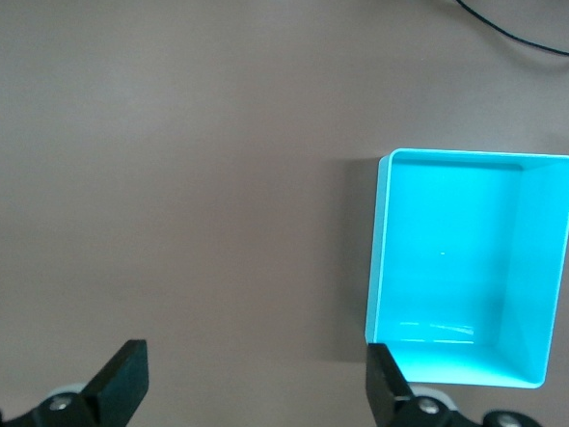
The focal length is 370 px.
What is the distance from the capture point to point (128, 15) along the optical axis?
1.817 ft

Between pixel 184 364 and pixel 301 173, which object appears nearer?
pixel 301 173

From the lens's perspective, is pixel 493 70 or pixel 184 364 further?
pixel 184 364

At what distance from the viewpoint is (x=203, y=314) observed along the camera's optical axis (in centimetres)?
62.1

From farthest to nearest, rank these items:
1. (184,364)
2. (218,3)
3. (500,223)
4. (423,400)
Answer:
(184,364), (500,223), (218,3), (423,400)

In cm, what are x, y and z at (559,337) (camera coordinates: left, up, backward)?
(-45.7, -20.7, -61.3)

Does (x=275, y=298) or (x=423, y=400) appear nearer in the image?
(x=423, y=400)

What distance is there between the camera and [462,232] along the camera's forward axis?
59.2cm

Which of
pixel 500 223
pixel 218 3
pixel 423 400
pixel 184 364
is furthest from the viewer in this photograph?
pixel 184 364

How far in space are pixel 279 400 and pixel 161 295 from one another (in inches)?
10.69

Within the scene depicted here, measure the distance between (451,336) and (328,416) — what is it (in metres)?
0.253

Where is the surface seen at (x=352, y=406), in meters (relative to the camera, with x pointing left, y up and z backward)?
(-0.117, -0.333, -0.640)

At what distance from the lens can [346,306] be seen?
2.012 feet

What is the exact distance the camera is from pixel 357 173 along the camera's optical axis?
0.581m

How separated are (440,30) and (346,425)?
66.0cm

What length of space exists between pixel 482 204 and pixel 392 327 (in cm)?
24.5

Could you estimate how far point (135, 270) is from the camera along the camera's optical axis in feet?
2.010

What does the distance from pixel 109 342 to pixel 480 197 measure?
65.8 cm

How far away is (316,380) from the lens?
635mm

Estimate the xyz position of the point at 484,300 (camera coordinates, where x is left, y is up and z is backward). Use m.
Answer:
(-0.329, -0.143, -0.609)

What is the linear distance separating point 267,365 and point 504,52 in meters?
0.618

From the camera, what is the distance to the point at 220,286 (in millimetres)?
613

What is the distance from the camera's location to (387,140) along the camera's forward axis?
0.572 metres
